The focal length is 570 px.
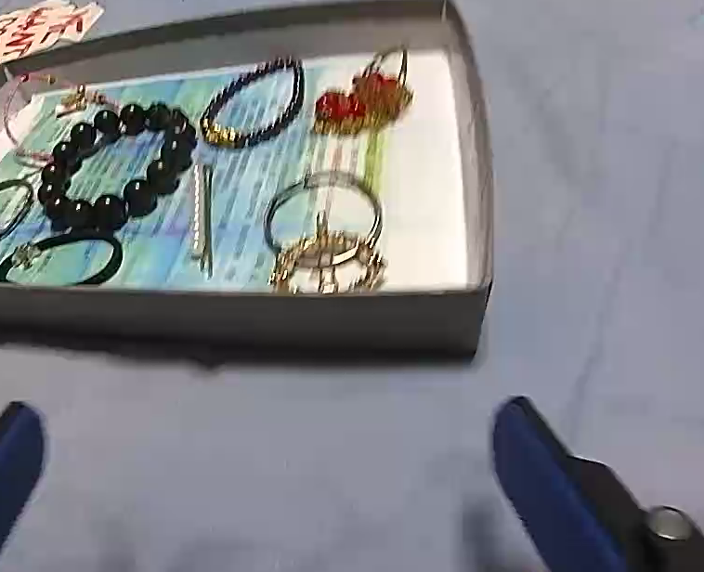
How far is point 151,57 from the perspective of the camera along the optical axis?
1.006 feet

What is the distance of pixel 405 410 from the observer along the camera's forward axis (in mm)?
168

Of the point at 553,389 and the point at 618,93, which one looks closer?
the point at 553,389

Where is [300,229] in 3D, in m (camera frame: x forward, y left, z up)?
(0.223, 0.020, 0.022)

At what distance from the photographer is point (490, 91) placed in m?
0.27

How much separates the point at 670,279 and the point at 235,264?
16.6cm

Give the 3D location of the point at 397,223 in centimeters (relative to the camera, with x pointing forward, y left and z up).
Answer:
(21.8, -1.8, 2.4)

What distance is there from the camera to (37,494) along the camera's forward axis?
0.16 meters

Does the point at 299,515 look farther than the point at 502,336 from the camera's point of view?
No

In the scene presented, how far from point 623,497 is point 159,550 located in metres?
0.13

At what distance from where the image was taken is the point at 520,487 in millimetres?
100

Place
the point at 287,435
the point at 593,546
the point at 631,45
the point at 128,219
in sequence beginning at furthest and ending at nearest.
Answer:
the point at 631,45 → the point at 128,219 → the point at 287,435 → the point at 593,546

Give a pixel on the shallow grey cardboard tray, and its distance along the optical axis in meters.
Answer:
[175, 316], 0.176 meters

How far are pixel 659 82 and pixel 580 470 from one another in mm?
260

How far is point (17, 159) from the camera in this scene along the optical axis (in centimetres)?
28.8

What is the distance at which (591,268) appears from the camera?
19.6cm

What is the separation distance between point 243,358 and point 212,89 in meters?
0.18

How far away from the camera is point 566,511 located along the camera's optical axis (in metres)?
0.08
